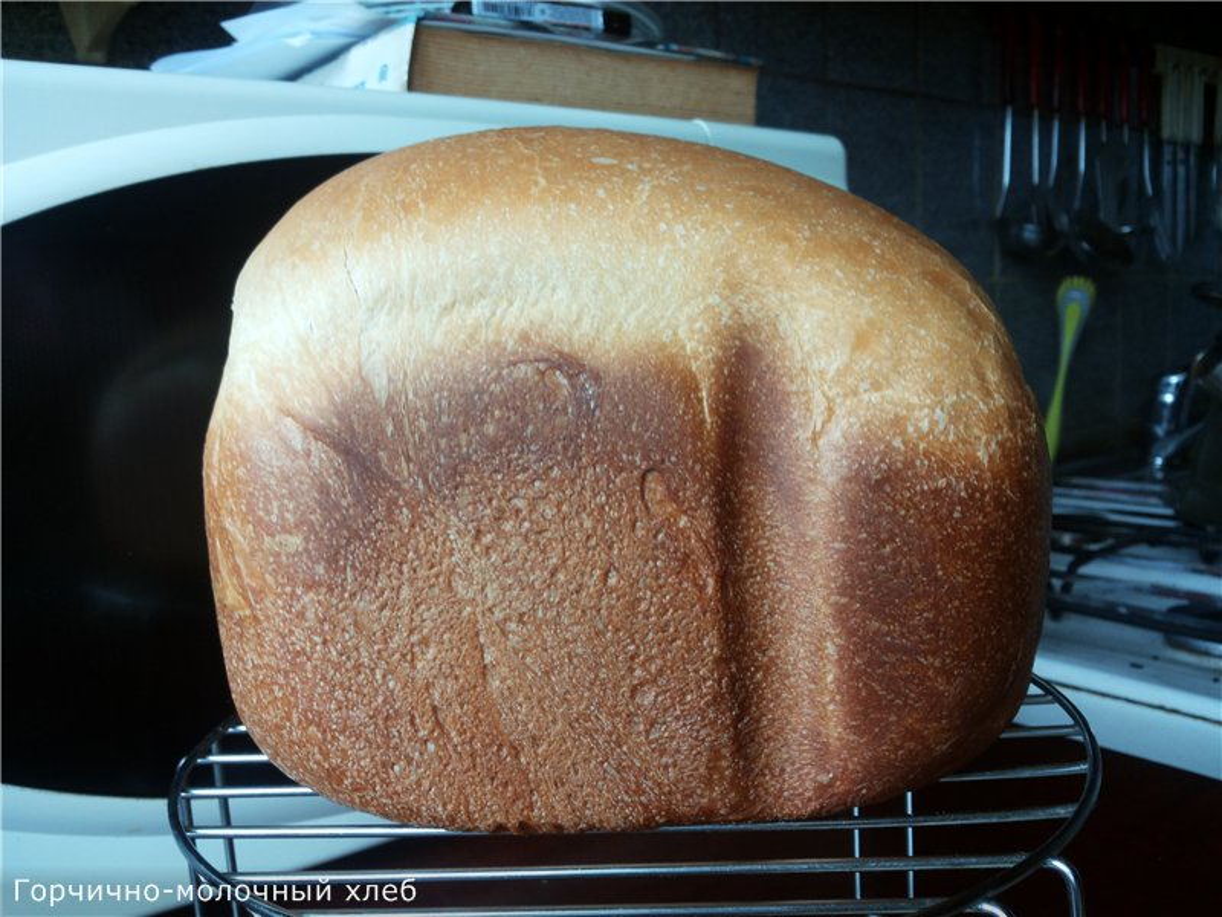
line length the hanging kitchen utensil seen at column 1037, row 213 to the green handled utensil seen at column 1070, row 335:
6.4 inches
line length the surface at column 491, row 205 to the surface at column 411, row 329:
3.5 inches
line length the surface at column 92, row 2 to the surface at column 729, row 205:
25.4 inches
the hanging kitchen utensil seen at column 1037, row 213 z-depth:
75.2 inches
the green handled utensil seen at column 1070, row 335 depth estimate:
76.5 inches
